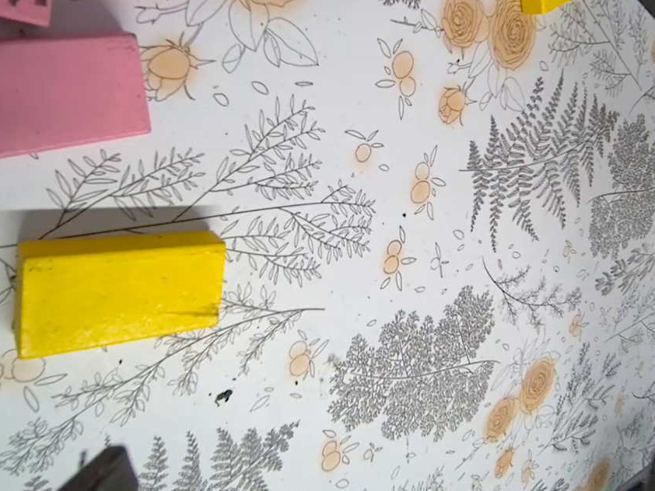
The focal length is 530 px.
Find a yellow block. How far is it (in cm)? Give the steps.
Position in the image: (105, 291)
Edges: (118, 237), (124, 341)
Span in the image = sqrt((124 - 118)^2 + (341 - 237)^2) = 104 px
True span ≈ 3.2 cm
Distance = focal length * true span / span in the image = 530 * 3.2 / 104 = 16.3 cm
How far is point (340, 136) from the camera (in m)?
0.227
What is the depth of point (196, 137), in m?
0.187
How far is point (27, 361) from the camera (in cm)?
16.7
